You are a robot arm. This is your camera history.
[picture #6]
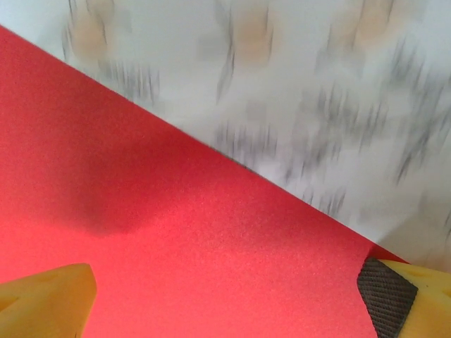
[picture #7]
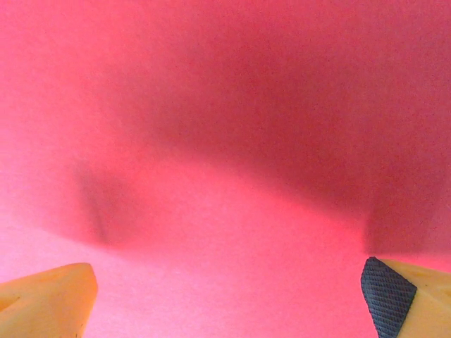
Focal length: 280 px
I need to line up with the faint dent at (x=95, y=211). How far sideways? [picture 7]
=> left 0.049 meters
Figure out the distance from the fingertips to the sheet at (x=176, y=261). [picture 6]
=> 0.021 meters
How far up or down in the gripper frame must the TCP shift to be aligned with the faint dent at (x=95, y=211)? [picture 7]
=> up 0.015 meters
